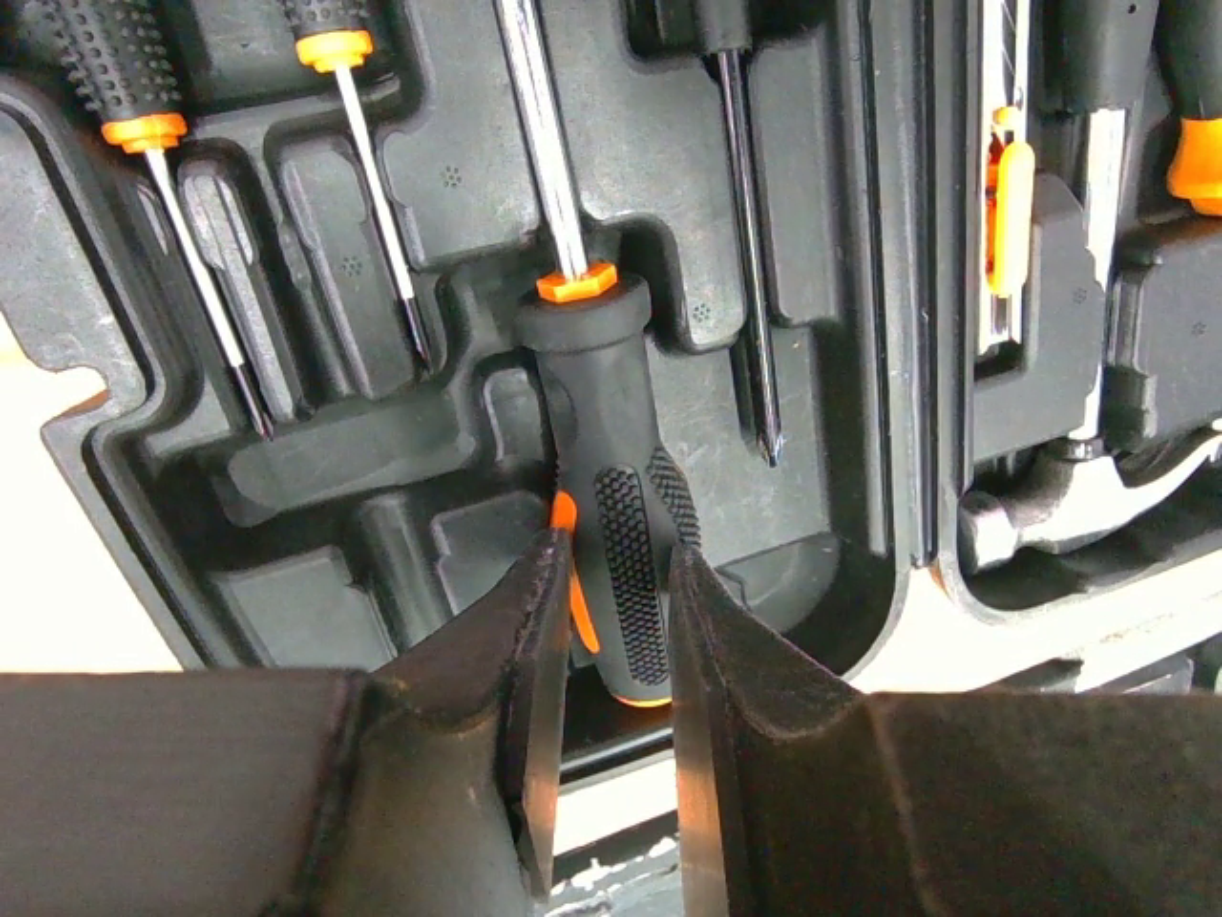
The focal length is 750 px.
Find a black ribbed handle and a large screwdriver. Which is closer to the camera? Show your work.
Black ribbed handle: at (111, 42), depth ≈ 10.2 cm
Large screwdriver: at (625, 507), depth ≈ 14.1 cm
Comparison: 10.2 < 14.1
Answer: black ribbed handle
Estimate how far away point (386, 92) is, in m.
0.118
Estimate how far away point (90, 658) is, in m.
0.156
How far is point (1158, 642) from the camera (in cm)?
26.1
